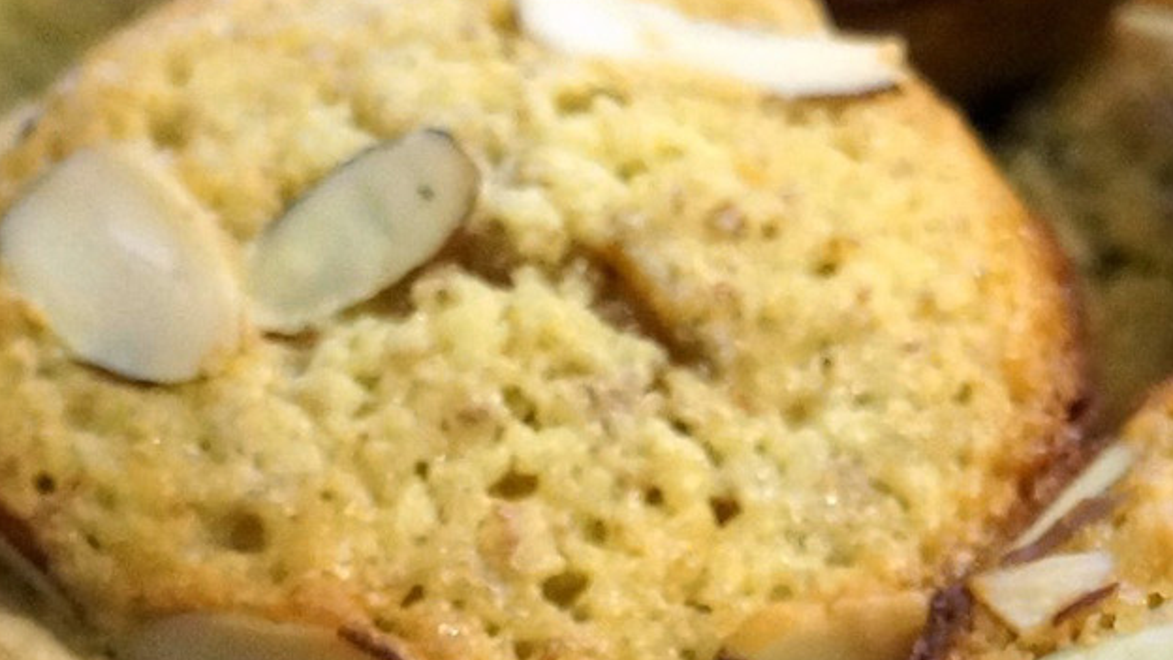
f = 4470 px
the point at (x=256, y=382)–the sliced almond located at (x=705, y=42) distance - 3 cm.
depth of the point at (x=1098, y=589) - 22 cm.
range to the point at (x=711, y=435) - 23 cm.
